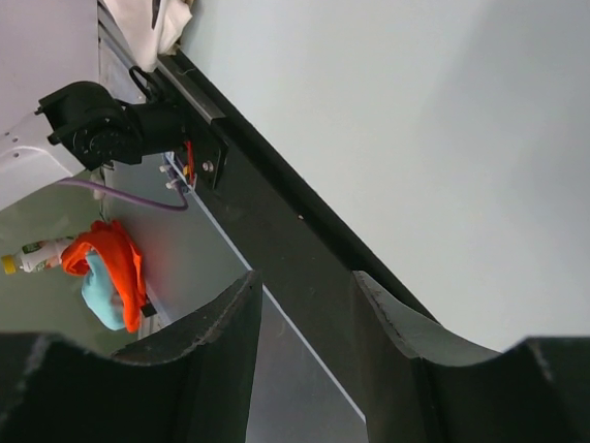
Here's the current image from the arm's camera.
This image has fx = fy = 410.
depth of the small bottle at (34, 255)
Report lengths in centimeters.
88 centimeters
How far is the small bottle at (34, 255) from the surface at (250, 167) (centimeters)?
70 centimeters
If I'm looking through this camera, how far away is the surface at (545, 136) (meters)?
0.21 meters
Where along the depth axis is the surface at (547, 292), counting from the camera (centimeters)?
23 centimeters
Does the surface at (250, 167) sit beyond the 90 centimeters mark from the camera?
nope
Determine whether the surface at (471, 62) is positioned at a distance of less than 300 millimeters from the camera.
yep
